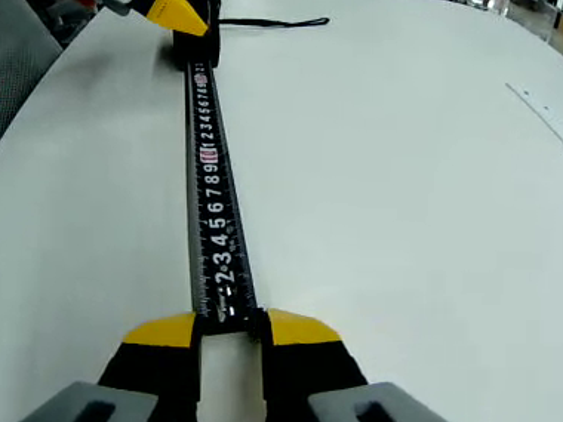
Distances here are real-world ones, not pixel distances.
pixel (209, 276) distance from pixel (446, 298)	12 centimeters
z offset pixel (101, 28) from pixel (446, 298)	21 centimeters
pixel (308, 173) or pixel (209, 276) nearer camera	Pixel (209, 276)
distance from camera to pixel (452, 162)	21 centimeters
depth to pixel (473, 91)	29 centimeters
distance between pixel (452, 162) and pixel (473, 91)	15 centimeters
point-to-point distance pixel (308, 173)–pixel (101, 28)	41 centimeters
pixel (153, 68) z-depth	27 centimeters
